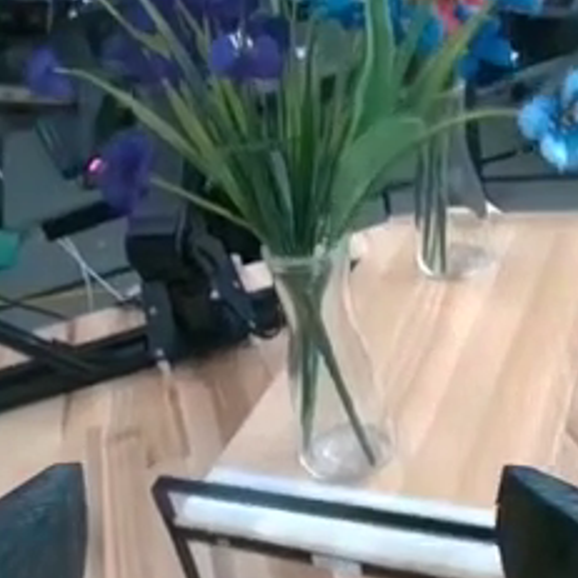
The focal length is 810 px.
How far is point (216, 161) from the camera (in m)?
0.405
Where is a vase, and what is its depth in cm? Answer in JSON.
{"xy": [344, 429], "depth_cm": 47.1}
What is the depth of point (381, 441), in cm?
48.1
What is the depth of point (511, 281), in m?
0.608
